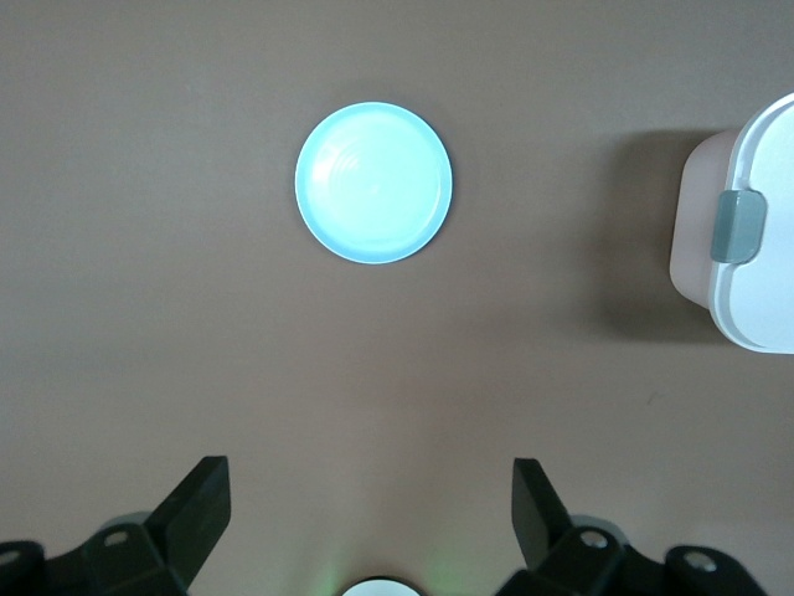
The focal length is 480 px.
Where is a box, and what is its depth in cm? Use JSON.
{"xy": [744, 248], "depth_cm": 43.1}
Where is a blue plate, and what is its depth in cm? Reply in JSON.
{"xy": [374, 184], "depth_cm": 57.7}
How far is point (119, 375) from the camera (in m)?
0.65
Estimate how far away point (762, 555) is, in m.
0.67
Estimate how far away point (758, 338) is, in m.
0.45
